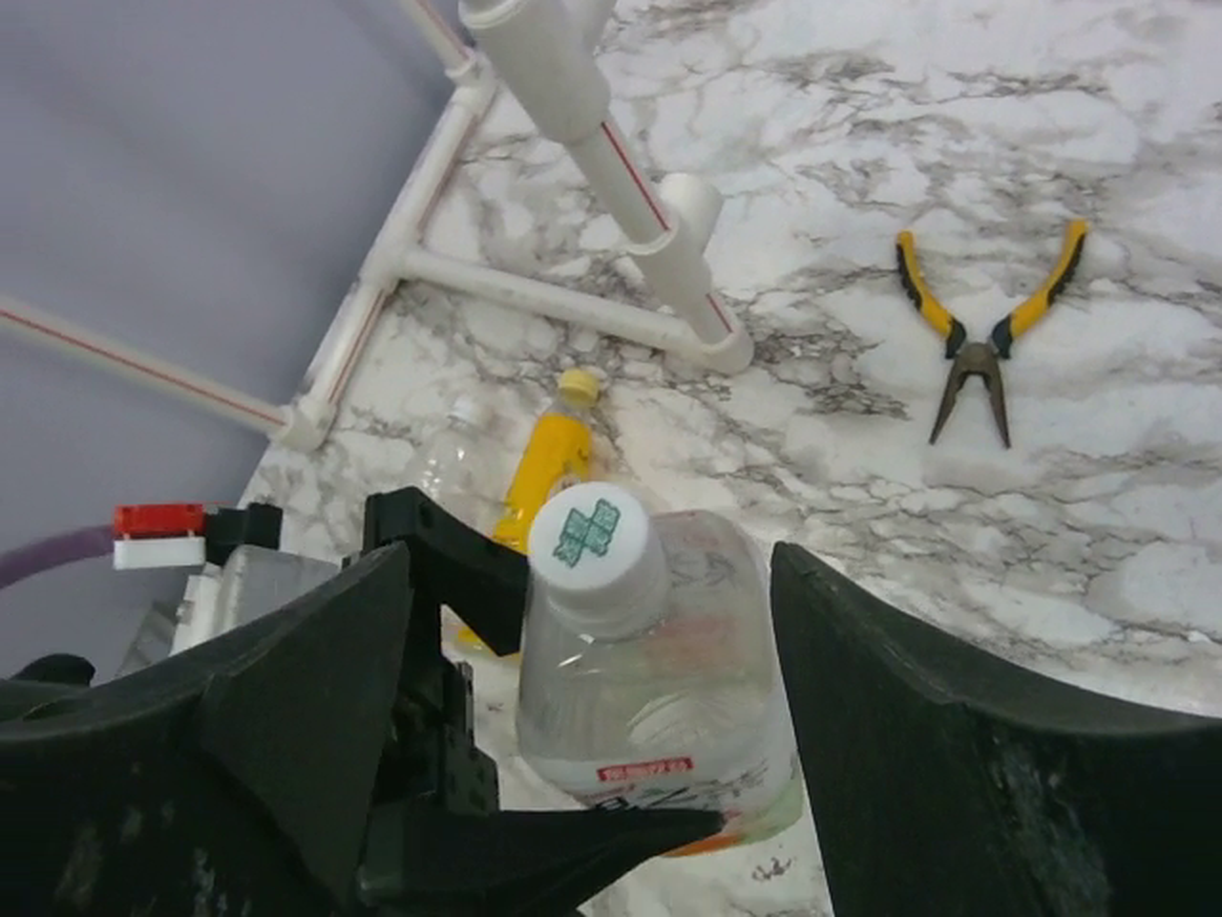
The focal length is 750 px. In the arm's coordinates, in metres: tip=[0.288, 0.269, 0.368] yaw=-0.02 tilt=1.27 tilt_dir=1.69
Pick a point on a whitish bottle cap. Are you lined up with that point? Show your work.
Whitish bottle cap: at (596, 545)
Going straight down, the gripper lands at: (638, 585)
Gap right in the picture ≈ -0.007 m
Gap up in the picture ≈ 0.008 m
Picture right, in the arm's axes = (cos(yaw), sin(yaw)) = (cos(-0.02), sin(-0.02)) = (1.000, -0.020)
Picture up, in the arm's axes = (-sin(yaw), cos(yaw)) = (0.020, 1.000)
Move = gap right × picture right + gap up × picture up = -0.007 × (1.000, -0.020) + 0.008 × (0.020, 1.000) = (-0.007, 0.008) m
Target = tip + move = (0.288, 0.269) + (-0.007, 0.008) = (0.281, 0.277) m
Length of the move = √((-0.007)² + 0.008²) = 0.011 m
Lined up (within 0.02 m)? 0.011 < 0.02, so yes
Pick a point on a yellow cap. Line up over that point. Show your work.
Yellow cap: at (579, 386)
Going straight down, the gripper lands at: (638, 585)
Gap right in the picture ≈ -0.168 m
Gap up in the picture ≈ 0.221 m
Picture right, in the arm's axes = (cos(yaw), sin(yaw)) = (cos(-0.02), sin(-0.02)) = (1.000, -0.020)
Picture up, in the arm's axes = (-sin(yaw), cos(yaw)) = (0.020, 1.000)
Move = gap right × picture right + gap up × picture up = -0.168 × (1.000, -0.020) + 0.221 × (0.020, 1.000) = (-0.164, 0.224) m
Target = tip + move = (0.288, 0.269) + (-0.164, 0.224) = (0.124, 0.493) m
Length of the move = √((-0.164)² + 0.224²) = 0.278 m
Lined up before the move (within 0.02 m)? 0.278 ≥ 0.02, so no
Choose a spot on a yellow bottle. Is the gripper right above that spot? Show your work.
Yellow bottle: at (558, 453)
Going straight down, the gripper lands at: (638, 585)
Gap right in the picture ≈ -0.174 m
Gap up in the picture ≈ 0.161 m
Picture right, in the arm's axes = (cos(yaw), sin(yaw)) = (cos(-0.02), sin(-0.02)) = (1.000, -0.020)
Picture up, in the arm's axes = (-sin(yaw), cos(yaw)) = (0.020, 1.000)
Move = gap right × picture right + gap up × picture up = -0.174 × (1.000, -0.020) + 0.161 × (0.020, 1.000) = (-0.171, 0.164) m
Target = tip + move = (0.288, 0.269) + (-0.171, 0.164) = (0.117, 0.433) m
Length of the move = √((-0.171)² + 0.164²) = 0.237 m
Lined up (within 0.02 m)? 0.237 ≥ 0.02, so no
